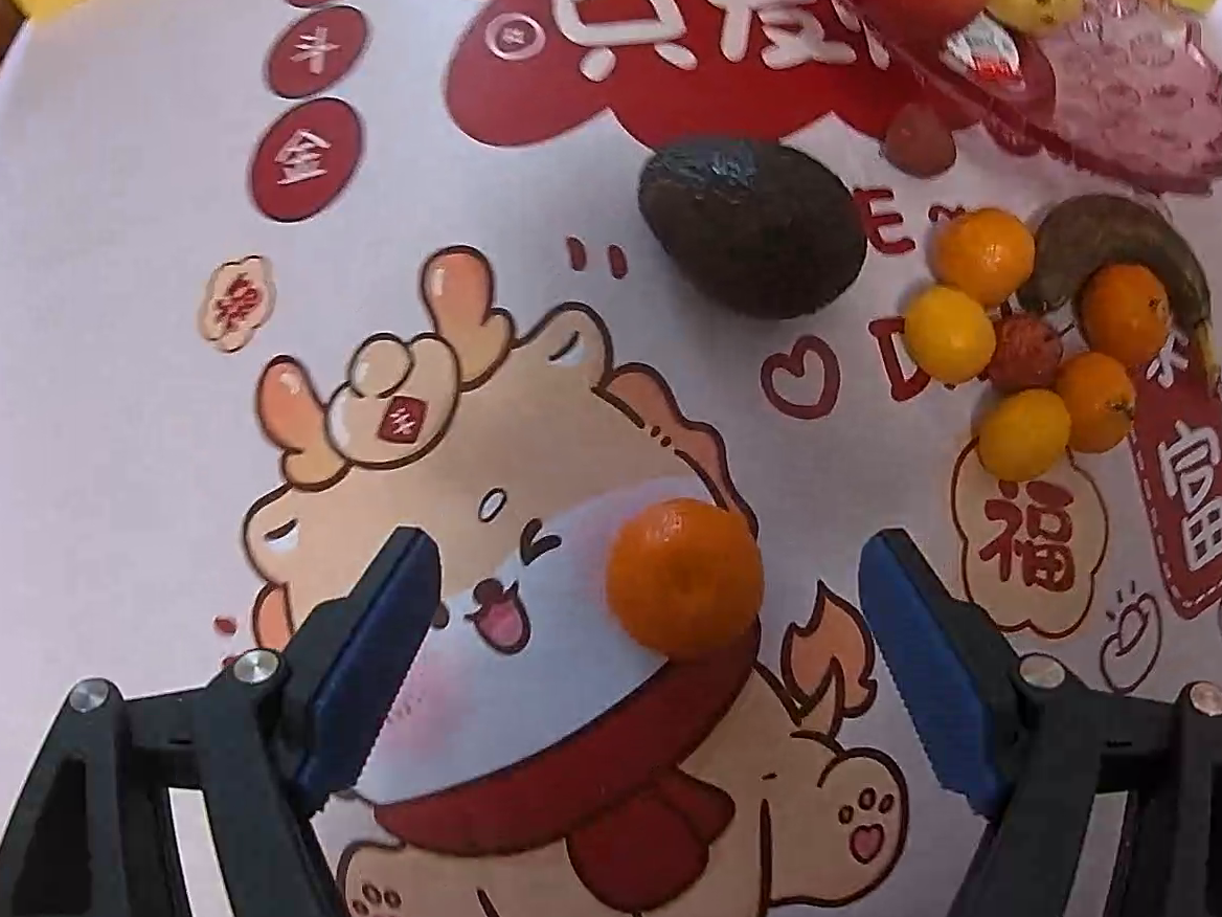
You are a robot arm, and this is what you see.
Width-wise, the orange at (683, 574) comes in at four centimetres.
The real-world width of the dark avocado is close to seven centimetres.
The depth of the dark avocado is eighteen centimetres.
